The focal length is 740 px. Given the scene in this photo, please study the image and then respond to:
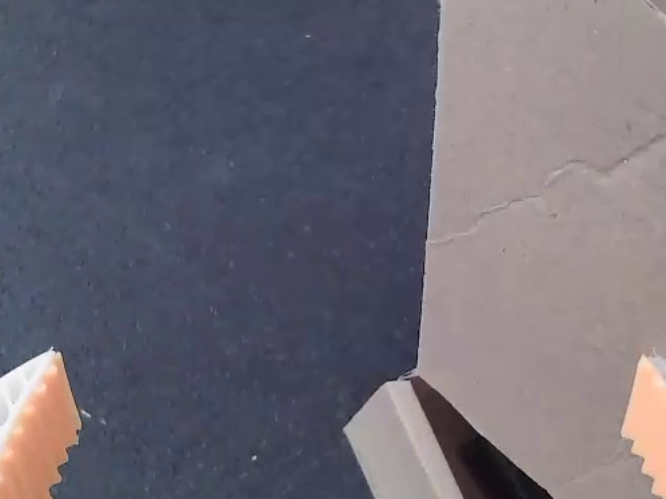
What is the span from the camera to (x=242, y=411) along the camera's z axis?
0.843ft

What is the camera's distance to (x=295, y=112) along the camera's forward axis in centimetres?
30.7

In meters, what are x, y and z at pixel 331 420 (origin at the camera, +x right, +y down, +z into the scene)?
(-0.001, 0.062, 0.260)

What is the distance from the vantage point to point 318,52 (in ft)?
1.052

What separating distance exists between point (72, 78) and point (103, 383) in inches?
5.42

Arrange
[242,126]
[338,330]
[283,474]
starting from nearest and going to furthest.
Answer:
[283,474] → [338,330] → [242,126]

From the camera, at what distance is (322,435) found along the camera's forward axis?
10.13 inches

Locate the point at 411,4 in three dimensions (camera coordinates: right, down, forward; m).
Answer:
(0.037, -0.119, 0.339)

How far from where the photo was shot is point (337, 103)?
0.311 metres

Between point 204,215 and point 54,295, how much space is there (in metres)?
0.068

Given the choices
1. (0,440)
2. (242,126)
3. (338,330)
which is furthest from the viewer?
(242,126)

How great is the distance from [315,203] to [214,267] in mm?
48

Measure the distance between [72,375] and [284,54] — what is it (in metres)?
0.166

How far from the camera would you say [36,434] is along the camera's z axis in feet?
0.365

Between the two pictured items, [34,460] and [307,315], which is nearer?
[34,460]

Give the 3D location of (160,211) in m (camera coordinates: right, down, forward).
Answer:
(-0.068, -0.015, 0.282)

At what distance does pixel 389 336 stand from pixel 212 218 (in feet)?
0.268

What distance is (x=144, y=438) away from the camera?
0.815 ft

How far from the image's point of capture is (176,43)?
31.4 cm

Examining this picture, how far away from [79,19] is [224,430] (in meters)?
0.201

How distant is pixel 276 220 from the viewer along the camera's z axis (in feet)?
0.941

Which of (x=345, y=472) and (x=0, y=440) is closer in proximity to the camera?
(x=0, y=440)

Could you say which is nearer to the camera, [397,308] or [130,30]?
[397,308]
